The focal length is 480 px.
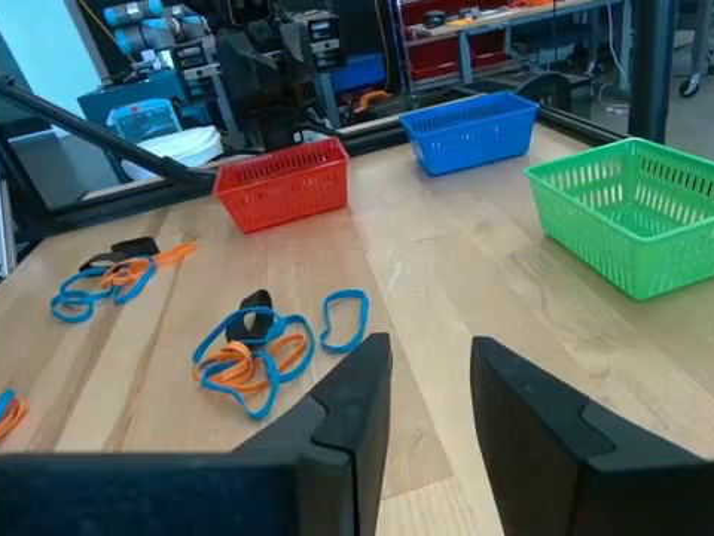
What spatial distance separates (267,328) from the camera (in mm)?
372

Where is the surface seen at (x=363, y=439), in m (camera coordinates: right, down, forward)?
(0.001, 0.022, 0.063)

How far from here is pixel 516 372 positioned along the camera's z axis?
8.3 centimetres

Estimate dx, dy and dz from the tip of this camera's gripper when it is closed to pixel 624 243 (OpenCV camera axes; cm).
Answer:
(15.0, -3.4, 18.5)

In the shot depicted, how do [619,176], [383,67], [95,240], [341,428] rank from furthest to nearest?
[383,67] → [95,240] → [619,176] → [341,428]

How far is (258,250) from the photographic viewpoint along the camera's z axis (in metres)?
0.517

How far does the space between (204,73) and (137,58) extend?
2.534 m

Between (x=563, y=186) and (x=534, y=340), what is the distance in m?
0.168

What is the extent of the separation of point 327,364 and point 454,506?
136 mm

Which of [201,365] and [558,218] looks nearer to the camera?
[201,365]

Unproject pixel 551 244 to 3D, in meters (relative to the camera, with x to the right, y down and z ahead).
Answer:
(0.163, -0.019, 0.395)

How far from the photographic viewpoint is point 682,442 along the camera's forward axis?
22.0cm

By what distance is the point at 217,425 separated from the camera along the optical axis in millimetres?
307

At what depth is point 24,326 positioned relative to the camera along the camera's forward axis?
19.07 inches

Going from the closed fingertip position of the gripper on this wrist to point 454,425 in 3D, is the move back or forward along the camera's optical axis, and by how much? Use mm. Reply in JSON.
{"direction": "forward", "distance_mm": 155}

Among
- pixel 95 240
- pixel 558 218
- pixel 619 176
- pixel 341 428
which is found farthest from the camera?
pixel 95 240

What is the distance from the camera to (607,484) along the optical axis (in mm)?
51

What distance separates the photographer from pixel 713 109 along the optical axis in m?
2.898

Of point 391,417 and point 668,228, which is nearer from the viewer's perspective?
point 391,417

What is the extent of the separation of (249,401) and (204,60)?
361 mm

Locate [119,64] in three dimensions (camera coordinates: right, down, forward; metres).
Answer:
(-1.679, -1.442, 3.538)

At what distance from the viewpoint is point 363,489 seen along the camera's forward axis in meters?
0.065

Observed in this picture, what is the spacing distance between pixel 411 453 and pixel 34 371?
1.087 feet

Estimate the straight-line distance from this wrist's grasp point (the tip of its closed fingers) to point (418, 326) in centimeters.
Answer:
23.9

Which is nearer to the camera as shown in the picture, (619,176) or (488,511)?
(488,511)

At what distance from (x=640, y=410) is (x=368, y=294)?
0.705ft

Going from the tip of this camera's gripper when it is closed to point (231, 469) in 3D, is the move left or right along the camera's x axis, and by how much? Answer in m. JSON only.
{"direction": "left", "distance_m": 0.027}
